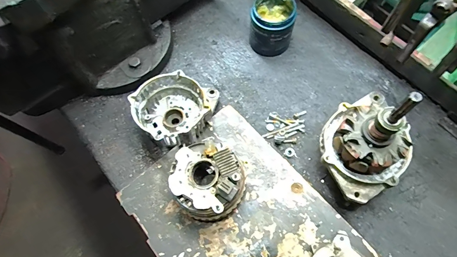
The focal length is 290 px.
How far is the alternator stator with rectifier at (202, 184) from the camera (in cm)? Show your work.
Edge pixels: (210, 136), (209, 221)
Actual size ≈ 13.7 cm
Size in the image = √((210 − 209)² + (221 − 136)²) = 85 px
Distance = focal length × actual size ÷ size in the image = 290 × 13.7 ÷ 85 = 46.7 cm
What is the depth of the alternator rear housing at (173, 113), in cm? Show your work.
Edge pixels: (128, 95), (200, 135)
Actual size ≈ 15.7 cm
Size in the image = √((200 − 128)² + (135 − 95)²) = 82 px
Distance = focal length × actual size ÷ size in the image = 290 × 15.7 ÷ 82 = 55.5 cm
